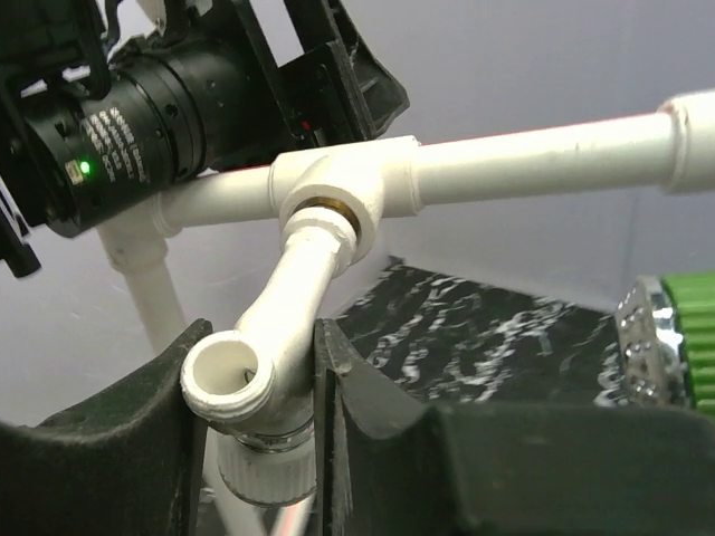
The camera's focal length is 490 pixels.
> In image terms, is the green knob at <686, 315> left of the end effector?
no
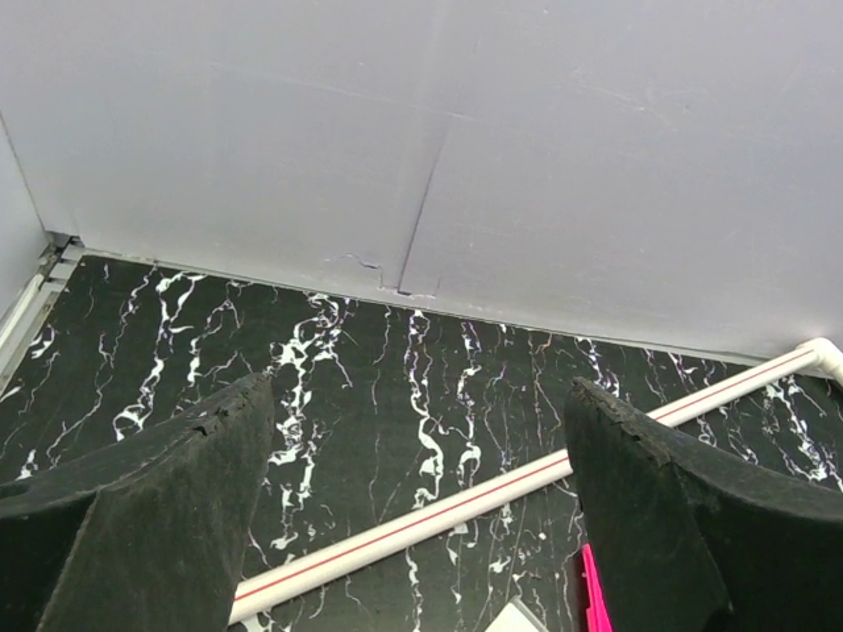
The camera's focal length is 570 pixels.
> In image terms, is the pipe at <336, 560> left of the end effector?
yes
